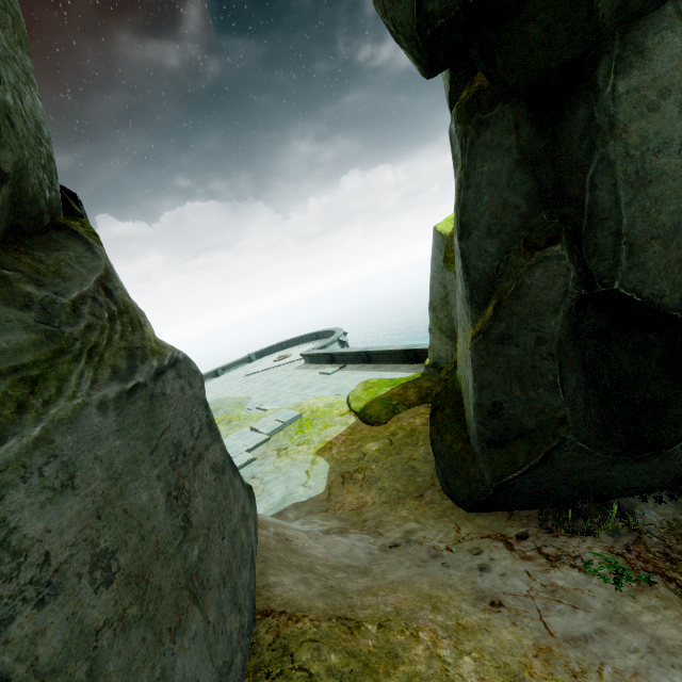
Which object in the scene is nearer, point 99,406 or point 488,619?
point 99,406

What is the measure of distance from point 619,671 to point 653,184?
4.85 metres

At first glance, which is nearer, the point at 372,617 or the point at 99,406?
the point at 99,406

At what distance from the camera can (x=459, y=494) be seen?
607cm

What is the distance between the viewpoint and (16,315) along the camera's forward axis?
1.45 metres

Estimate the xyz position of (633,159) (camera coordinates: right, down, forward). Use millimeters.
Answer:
(3311, -2056, 3859)

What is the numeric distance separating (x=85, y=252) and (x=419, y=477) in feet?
23.8

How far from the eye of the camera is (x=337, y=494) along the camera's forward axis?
7.86 m

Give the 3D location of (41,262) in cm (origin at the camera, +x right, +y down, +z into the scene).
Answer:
(-151, -39, 172)

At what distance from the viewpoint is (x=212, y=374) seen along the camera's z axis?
3350 cm

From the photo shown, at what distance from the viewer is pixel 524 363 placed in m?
4.95

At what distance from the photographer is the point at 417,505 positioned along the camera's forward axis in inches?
261

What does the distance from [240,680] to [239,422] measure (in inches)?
558

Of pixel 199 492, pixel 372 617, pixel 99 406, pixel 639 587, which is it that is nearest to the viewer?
pixel 99 406

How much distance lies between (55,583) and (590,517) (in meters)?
6.13

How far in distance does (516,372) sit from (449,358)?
23.3 ft

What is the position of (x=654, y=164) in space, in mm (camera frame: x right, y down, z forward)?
(3543, -1991, 3850)

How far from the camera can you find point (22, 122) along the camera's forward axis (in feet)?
5.64

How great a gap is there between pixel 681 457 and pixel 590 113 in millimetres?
4691

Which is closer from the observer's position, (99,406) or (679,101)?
(99,406)

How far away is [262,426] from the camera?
13.3 metres

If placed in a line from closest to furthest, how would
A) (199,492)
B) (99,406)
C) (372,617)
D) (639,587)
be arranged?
(99,406) → (199,492) → (372,617) → (639,587)

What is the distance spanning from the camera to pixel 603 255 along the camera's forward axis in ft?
14.1
